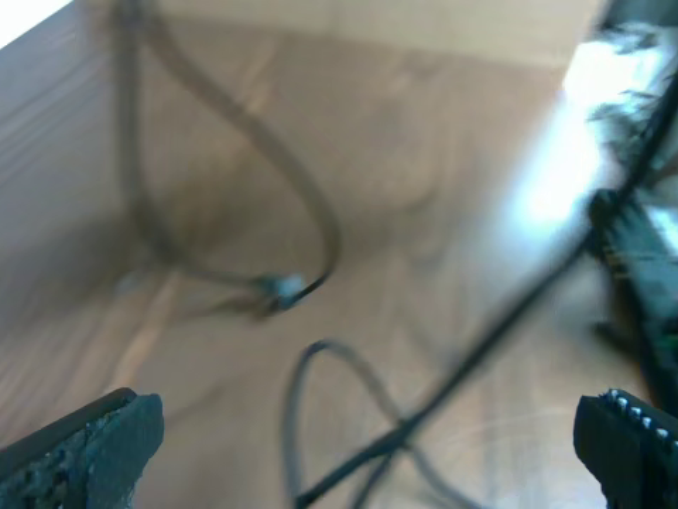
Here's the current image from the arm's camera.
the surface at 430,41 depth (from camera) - 73.2 cm
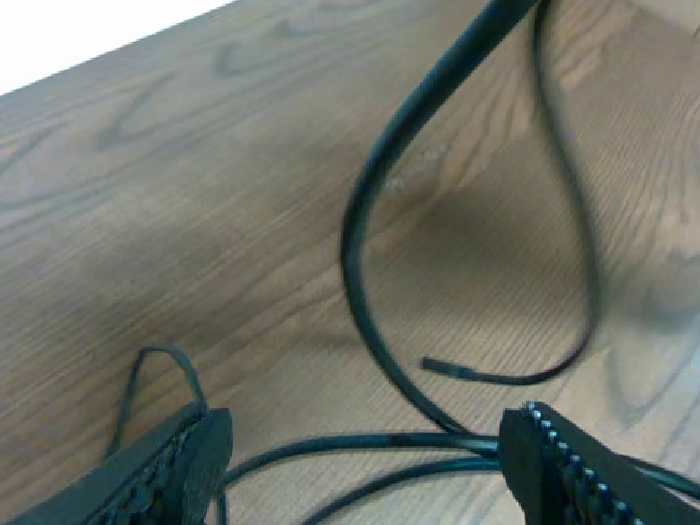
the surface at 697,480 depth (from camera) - 31.7 cm
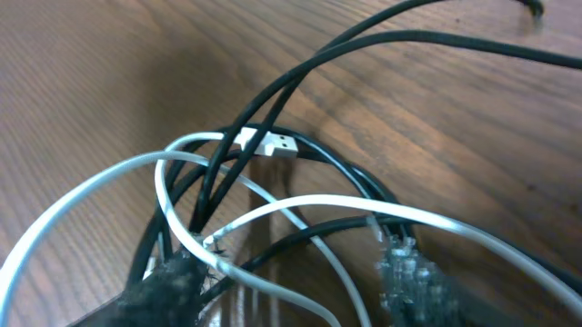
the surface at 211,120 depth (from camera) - 17.7 cm
